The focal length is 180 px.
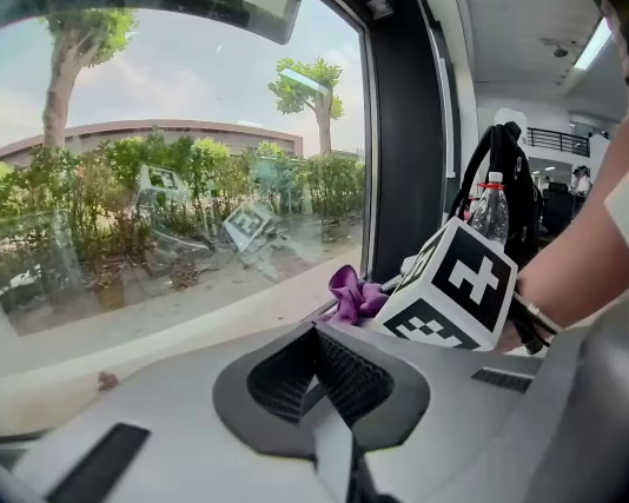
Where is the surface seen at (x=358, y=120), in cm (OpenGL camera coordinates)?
(8.8, 25.3, -28.9)

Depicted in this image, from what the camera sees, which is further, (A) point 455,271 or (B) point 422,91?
(B) point 422,91

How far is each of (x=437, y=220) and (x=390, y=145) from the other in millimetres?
168

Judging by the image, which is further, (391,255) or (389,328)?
(391,255)

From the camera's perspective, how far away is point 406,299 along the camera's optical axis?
0.304ft

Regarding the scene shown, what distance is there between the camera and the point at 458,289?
78mm

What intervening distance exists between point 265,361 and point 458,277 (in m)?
0.10

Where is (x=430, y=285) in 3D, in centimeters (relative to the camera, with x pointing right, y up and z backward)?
(6.0, -1.8, -8.3)

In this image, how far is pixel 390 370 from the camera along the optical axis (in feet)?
0.18

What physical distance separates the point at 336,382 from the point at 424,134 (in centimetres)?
37.3

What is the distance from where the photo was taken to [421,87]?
0.22 metres

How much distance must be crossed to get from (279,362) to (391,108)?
0.40 metres

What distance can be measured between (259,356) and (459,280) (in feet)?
0.34

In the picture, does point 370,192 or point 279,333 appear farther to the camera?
point 370,192

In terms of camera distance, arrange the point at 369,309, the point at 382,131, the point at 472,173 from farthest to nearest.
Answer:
the point at 472,173, the point at 382,131, the point at 369,309

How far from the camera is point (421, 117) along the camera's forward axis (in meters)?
0.24

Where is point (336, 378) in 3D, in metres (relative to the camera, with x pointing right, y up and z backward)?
(0.012, -0.068, -0.085)

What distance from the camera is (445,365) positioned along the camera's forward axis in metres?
0.05

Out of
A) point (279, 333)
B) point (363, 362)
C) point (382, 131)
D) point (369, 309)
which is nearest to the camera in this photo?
point (363, 362)

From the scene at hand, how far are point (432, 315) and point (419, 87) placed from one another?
380 millimetres

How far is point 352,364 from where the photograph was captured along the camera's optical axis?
0.07 metres

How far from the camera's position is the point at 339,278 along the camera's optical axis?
25.3cm

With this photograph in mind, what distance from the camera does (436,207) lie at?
0.934ft
